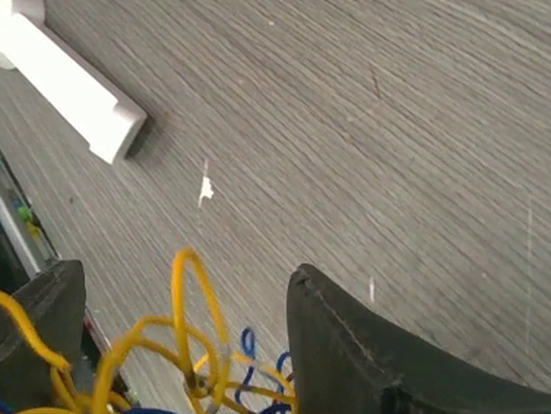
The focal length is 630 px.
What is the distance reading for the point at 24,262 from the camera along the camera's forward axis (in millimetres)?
376

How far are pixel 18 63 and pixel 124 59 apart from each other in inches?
3.35

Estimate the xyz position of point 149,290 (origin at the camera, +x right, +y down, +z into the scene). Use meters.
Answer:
(-0.063, 0.042, 0.313)

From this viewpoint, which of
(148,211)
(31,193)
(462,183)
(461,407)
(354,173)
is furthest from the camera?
(31,193)

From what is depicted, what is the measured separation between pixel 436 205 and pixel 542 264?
0.040m

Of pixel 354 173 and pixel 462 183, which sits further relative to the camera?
pixel 354 173

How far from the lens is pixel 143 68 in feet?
1.138

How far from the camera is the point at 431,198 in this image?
23.7 cm

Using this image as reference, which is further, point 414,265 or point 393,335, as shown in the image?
point 414,265

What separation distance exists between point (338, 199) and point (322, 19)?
0.082 meters

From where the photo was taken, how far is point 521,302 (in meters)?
0.214

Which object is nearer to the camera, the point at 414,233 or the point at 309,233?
the point at 414,233

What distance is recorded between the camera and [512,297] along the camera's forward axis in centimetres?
21.5

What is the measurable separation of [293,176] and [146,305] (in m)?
0.102

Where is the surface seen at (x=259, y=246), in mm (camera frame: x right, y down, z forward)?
(-8, 17, 278)

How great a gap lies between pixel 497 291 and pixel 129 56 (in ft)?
0.780

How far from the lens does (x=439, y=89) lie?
0.243 metres

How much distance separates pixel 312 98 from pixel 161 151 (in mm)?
92

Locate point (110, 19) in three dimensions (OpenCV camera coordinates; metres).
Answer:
(-0.101, -0.114, 0.374)

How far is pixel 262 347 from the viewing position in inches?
10.55

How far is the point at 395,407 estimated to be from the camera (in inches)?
2.92

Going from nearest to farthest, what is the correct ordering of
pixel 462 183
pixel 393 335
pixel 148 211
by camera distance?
pixel 393 335 < pixel 462 183 < pixel 148 211

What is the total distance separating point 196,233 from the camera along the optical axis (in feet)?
0.987
